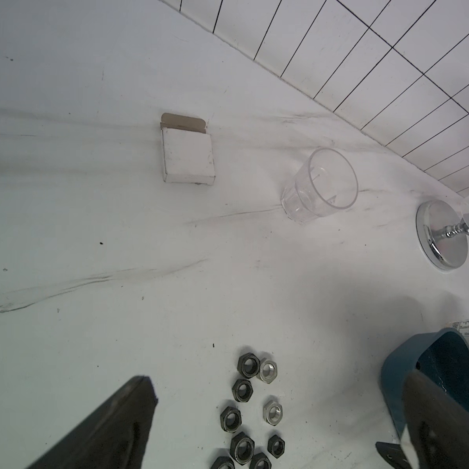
Depth aside, aligning with the black nut near (x=242, y=443) needs a move of 3 centimetres to the left and 24 centimetres down.
The gripper's remaining advance to be level with the black nut near (x=242, y=443) is 10 centimetres.
